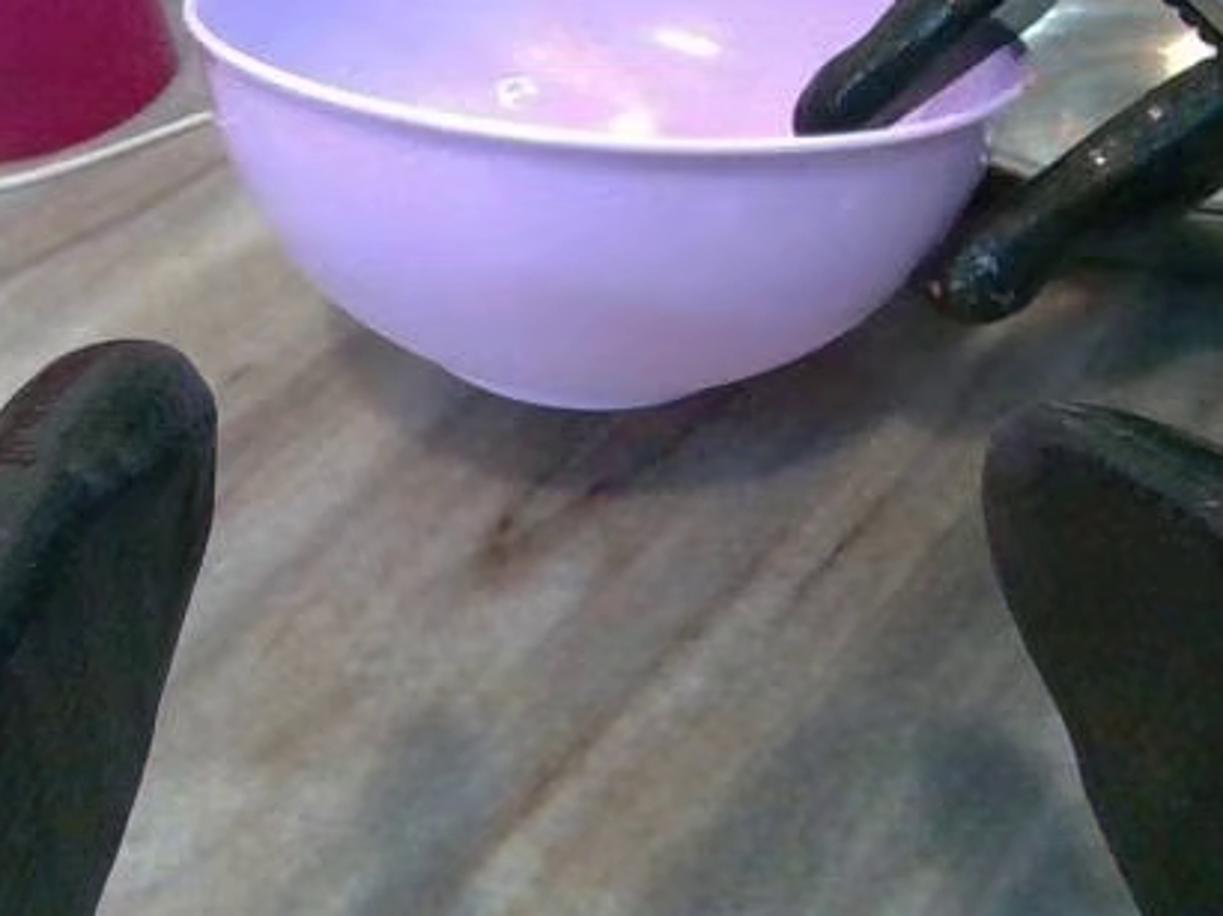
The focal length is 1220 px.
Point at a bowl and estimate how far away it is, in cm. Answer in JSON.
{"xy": [416, 111], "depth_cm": 16.8}
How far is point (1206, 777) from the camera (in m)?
0.074
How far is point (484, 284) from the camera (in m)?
0.182
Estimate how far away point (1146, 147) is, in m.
0.193
